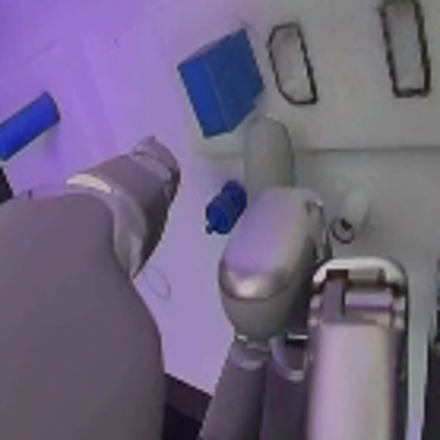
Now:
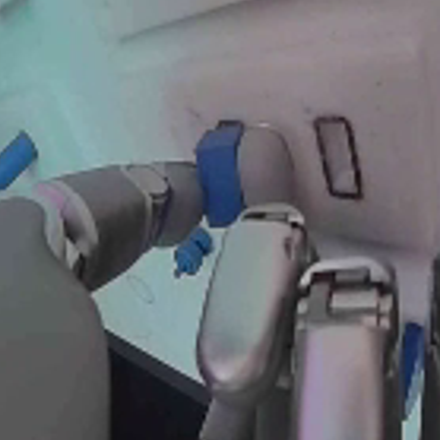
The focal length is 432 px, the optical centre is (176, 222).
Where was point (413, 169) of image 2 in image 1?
out of view
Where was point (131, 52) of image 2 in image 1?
out of view
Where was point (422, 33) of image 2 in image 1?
out of view
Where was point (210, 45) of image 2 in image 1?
out of view
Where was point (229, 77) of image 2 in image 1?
out of view
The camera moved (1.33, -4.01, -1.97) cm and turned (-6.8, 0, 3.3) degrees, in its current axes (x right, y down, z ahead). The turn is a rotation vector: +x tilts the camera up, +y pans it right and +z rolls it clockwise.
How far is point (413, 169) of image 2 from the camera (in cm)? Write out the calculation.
In image 1: out of view, so can't triangulate
Estimated depth ~ 10.7 cm
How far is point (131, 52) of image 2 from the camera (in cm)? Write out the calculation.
In image 1: out of view, so can't triangulate
Estimated depth ~ 16.6 cm
